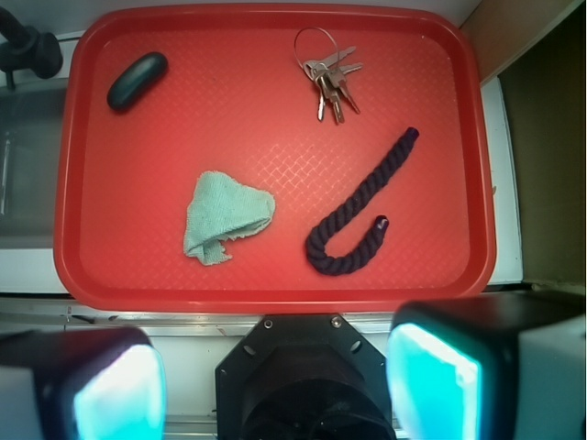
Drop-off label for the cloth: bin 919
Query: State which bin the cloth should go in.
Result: Bin 919
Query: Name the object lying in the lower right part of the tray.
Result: It is a dark, twisted piece of rope bent into a hook shape.
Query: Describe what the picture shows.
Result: A red tray holds a dark oval object, a ring of keys, a light green cloth and a dark twisted rope, with parts of a black gripper at the bottom.
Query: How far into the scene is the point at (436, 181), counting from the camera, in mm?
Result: approx. 315 millimeters
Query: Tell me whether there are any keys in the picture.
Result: Yes, there is a bunch of keys on a ring.
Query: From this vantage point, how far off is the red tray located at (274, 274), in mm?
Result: approx. 297 millimeters
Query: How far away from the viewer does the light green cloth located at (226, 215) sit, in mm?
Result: approx. 284 millimeters
